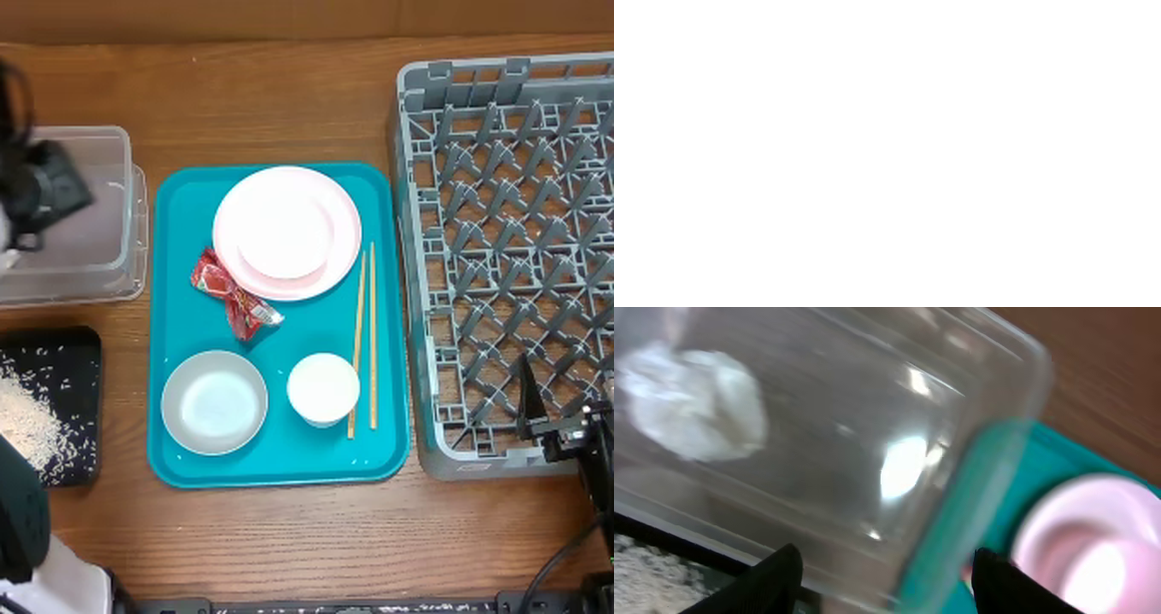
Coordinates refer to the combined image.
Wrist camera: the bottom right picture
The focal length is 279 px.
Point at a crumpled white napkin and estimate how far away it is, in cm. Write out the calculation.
Pixel: (694, 402)
Edge pixels: (687, 459), (698, 350)
Apparent size = √((698 − 687)² + (459 − 350)²) = 110 px
Actual size ≈ 8.4 cm
Depth = focal length × actual size / apparent size = 279 × 8.4 / 110 = 21.3 cm
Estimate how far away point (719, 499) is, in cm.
24.2
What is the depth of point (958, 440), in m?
0.265
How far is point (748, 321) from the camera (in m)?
0.235
